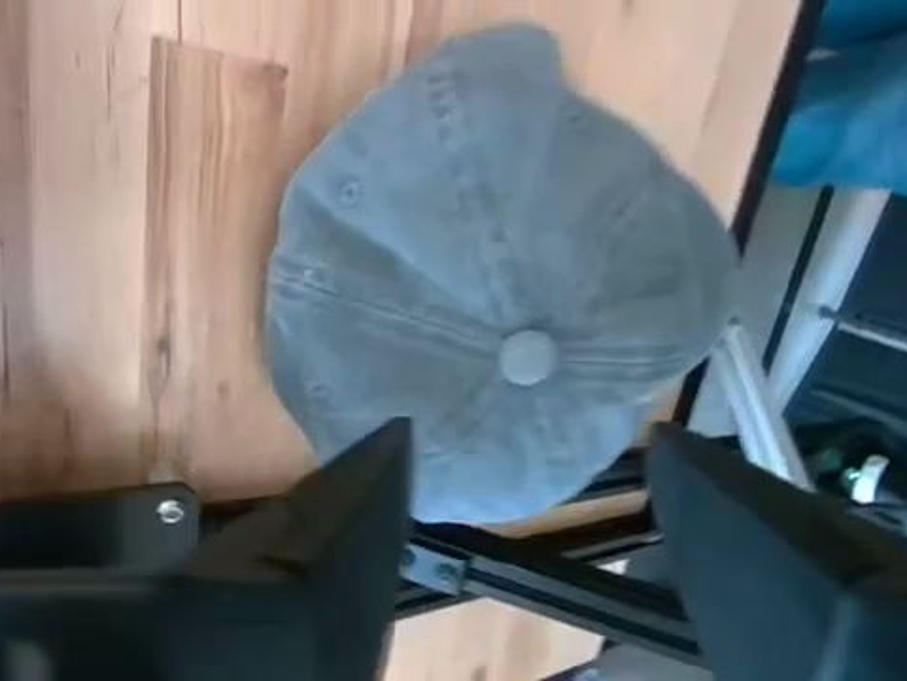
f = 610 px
Determine how far the end effector tips are from the black frame rail at column 106, row 521. Report lengths in mm.

around 195 mm

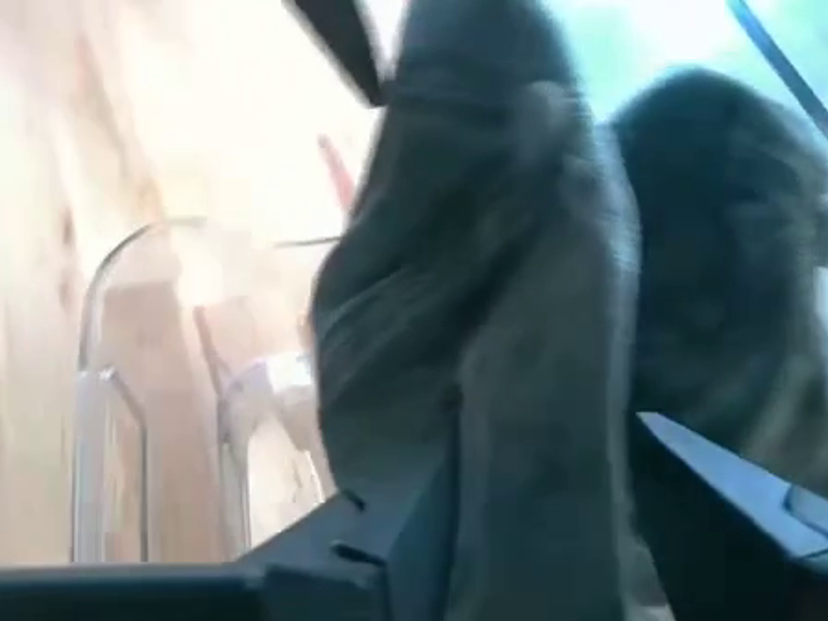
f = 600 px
Determine how far the end effector tips are from the cap at column 533, row 426. Report lengths in mm.

around 11 mm

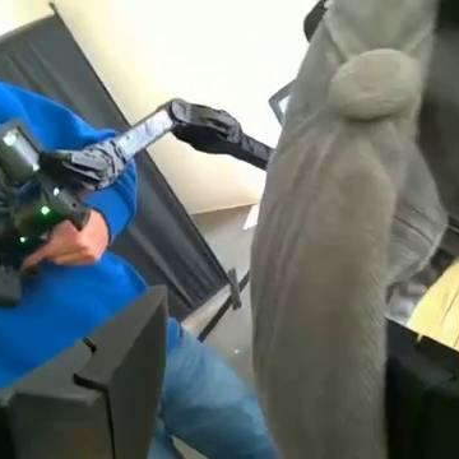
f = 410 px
Determine how far the end effector tips are from the hat at column 337, row 166. Report lengths in mm.

around 44 mm

